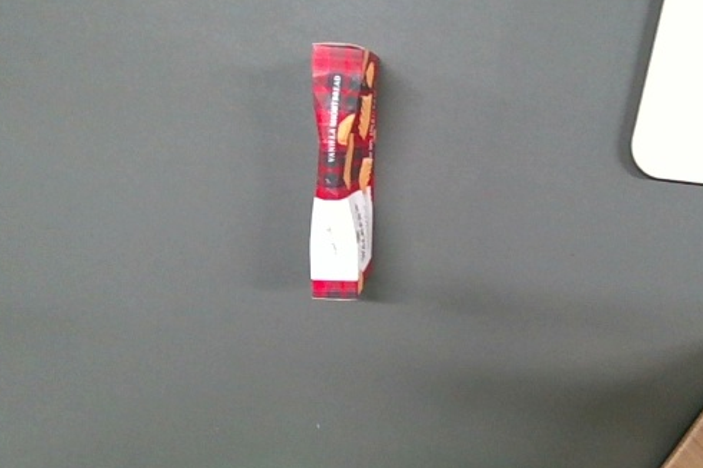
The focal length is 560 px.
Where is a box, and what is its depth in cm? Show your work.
Pixel: (344, 70)
Edge pixels: (342, 298), (345, 45)
Size in the image = √((345 - 342)² + (298 - 45)²) = 253 px
Actual size ≈ 21.3 cm
Depth = focal length · actual size / size in the image = 560 · 21.3 / 253 = 47.1 cm
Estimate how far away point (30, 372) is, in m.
0.645
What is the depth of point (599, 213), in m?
0.565
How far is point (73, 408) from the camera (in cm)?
65.9
